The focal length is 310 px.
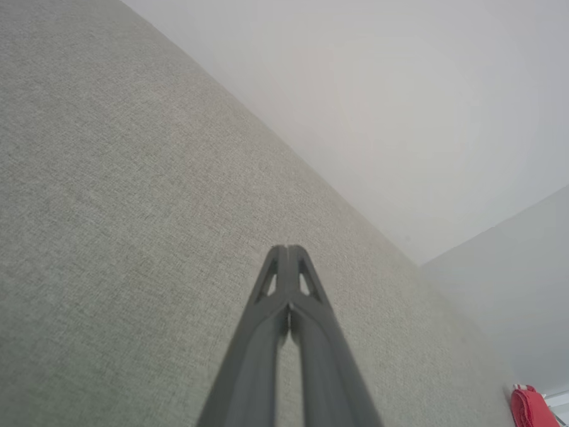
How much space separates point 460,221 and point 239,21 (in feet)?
2.225

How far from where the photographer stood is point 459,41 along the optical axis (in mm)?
537

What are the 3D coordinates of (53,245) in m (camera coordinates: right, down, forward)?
(-0.123, 0.017, 0.165)

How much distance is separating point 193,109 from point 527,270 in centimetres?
97.9

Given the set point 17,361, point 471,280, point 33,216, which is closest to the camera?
point 17,361

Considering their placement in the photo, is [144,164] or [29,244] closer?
[29,244]

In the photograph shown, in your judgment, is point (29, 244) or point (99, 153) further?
point (99, 153)

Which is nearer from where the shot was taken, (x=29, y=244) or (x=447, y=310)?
(x=29, y=244)

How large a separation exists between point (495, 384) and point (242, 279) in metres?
0.460

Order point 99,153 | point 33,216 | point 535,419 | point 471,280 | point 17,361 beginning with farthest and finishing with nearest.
1. point 471,280
2. point 535,419
3. point 99,153
4. point 33,216
5. point 17,361

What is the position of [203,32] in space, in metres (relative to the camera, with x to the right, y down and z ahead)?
(-0.161, -0.363, 0.602)

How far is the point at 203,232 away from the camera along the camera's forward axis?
9.24 inches

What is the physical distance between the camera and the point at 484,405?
384 millimetres

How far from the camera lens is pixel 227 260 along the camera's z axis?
23.4 centimetres

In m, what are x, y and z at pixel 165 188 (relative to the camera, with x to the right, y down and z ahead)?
(-0.090, -0.020, 0.236)

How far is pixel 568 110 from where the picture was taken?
1.864 feet

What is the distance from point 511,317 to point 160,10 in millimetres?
1243

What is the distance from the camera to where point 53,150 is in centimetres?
19.5

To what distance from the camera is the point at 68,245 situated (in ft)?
0.557

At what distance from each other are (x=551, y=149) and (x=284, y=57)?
59.5 cm

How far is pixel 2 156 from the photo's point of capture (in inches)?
6.79

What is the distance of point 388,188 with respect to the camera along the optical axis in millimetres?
731

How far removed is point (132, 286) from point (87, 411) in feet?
0.204
